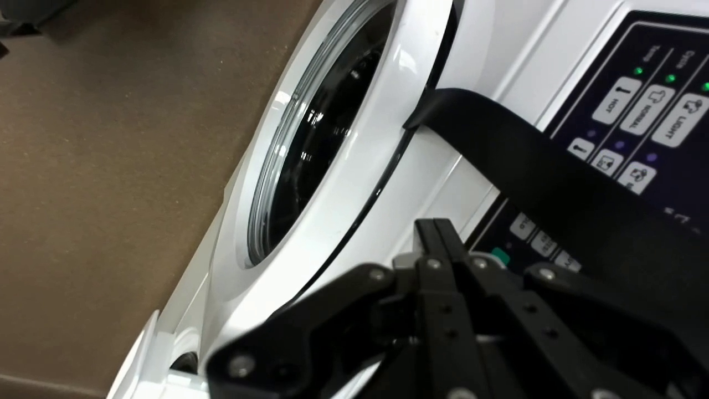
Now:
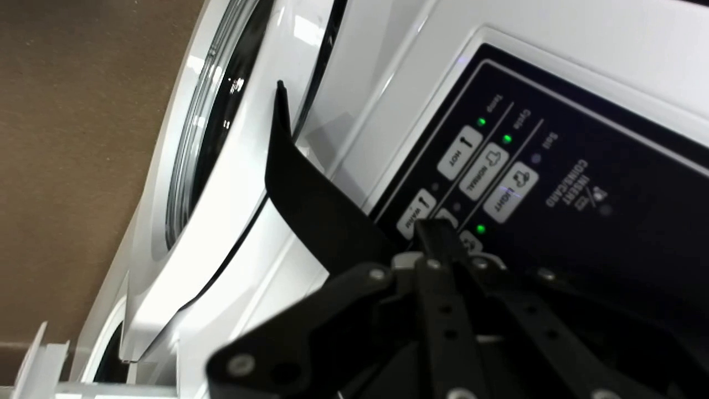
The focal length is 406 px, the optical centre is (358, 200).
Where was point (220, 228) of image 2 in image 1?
[331, 221]
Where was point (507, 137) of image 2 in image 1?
[671, 77]
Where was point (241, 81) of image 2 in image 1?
[324, 117]
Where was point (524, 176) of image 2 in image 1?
[696, 103]
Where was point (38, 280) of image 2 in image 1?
[95, 318]
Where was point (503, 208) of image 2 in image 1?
[676, 134]
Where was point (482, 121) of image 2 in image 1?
[639, 70]
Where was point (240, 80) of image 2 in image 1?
[324, 116]
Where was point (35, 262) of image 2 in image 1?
[96, 300]
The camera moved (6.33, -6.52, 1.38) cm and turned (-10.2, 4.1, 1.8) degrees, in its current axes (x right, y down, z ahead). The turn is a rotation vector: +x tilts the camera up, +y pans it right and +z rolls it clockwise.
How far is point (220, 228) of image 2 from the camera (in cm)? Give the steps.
In image 1: (331, 221)
Lens distortion: small
Without the rotation = (331, 221) rotated by (10.2, -4.1, -1.8) degrees = (301, 150)
Shift in x = 301 - 220 = 81 px
Pixels from centre = 301 - 358 = -57 px
Depth = (focal length * move right - pixels from centre * move ahead) / shift = (406 * 6.33 - (-57) * 1.38) / 81 = (2569.98 - (-78.66)) / 81 = 2648.64 / 81 = 32.7 cm
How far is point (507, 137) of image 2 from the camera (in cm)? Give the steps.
In image 1: (671, 77)
Lens distortion: small
Without the rotation = (671, 77) rotated by (10.2, -4.1, -1.8) degrees = (643, -8)
Shift in y = -8 - 137 = -145 px
Pixels from centre = -8 - 200 = -208 px
Depth = (focal length * move down - pixels from centre * move ahead) / shift = (406 * (-6.52) - (-208) * 1.38) / (-145) = (-2647.12 - (-287.04)) / (-145) = -2360.08 / (-145) = 16.3 cm
